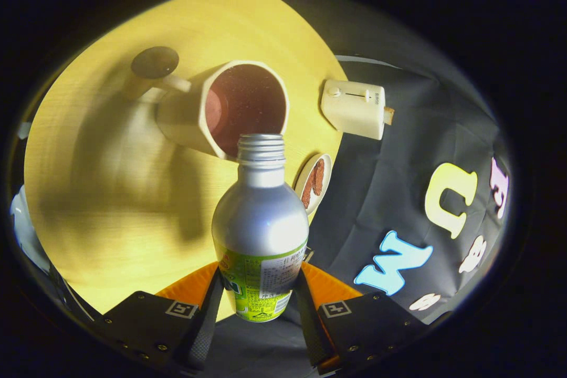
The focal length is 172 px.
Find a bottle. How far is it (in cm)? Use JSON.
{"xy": [260, 231], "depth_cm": 8.6}
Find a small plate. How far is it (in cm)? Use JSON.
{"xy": [313, 181], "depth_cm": 47.5}
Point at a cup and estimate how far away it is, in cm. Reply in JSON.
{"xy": [228, 108], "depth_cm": 19.0}
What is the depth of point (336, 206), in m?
0.683
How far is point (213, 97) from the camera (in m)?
0.177
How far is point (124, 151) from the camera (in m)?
0.146
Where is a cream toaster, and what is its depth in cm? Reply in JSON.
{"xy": [354, 108], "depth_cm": 30.1}
